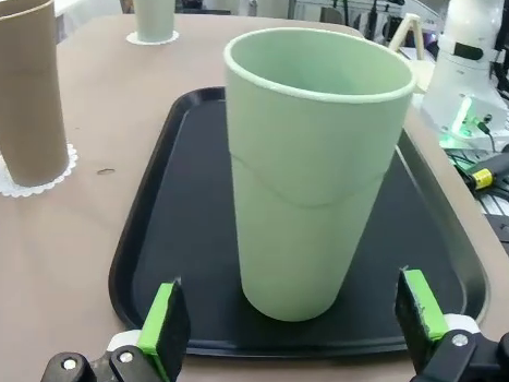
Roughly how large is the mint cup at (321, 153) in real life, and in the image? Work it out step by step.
Actual span ≈ 15.5 cm
Edges: (318, 30), (327, 309)
Span in pixels = √((327 − 318)² + (309 − 30)²) = 279 px
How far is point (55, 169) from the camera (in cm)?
30.2
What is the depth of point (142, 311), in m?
0.207
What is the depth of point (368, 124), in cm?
14.4
